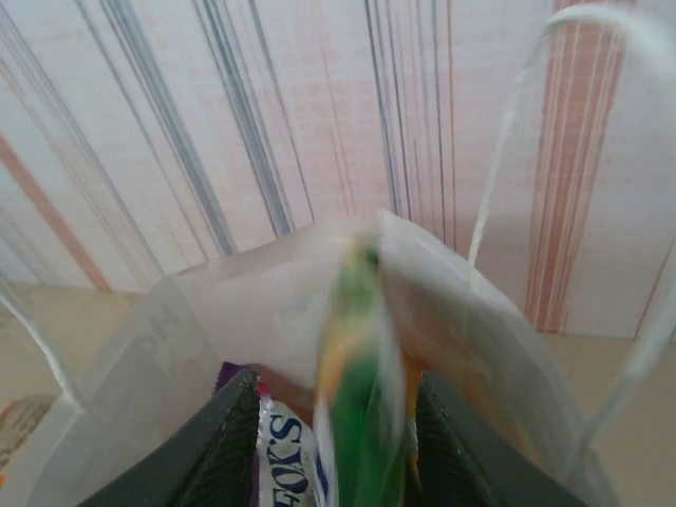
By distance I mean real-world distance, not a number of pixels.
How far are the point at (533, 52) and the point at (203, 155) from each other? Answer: About 306 millimetres.
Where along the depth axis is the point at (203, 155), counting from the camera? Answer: Looks like 421 millimetres.
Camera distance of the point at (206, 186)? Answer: 447 millimetres, roughly.
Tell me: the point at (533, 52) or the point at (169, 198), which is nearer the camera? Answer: The point at (533, 52) is closer to the camera.
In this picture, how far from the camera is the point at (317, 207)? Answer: Its depth is about 422 millimetres.
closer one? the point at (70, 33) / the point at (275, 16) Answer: The point at (275, 16) is closer to the camera.
